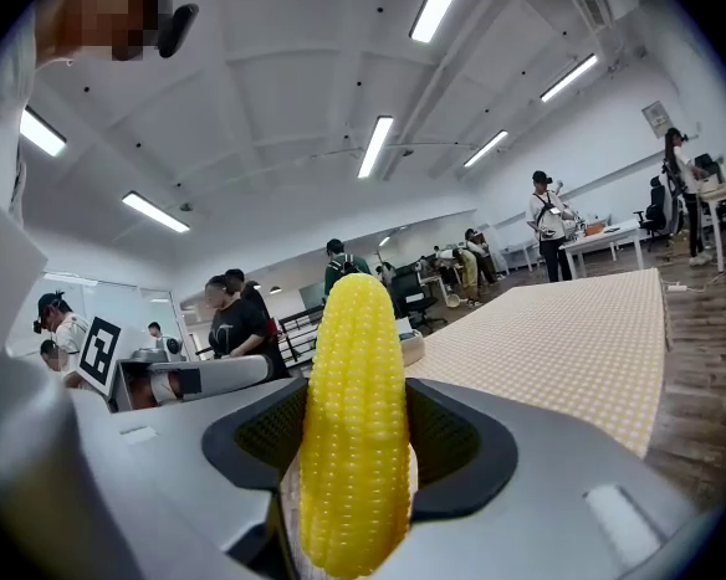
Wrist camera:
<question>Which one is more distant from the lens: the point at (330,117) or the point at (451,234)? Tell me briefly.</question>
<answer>Looks like the point at (451,234).</answer>
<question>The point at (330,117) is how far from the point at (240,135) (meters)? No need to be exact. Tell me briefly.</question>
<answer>About 1.4 meters apart.</answer>
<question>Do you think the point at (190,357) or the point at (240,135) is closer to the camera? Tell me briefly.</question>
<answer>The point at (240,135) is nearer.</answer>
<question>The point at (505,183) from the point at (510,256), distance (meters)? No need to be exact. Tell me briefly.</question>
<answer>About 1.9 meters apart.</answer>
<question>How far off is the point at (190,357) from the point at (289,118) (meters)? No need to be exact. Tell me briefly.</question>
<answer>Close to 4.6 meters.</answer>
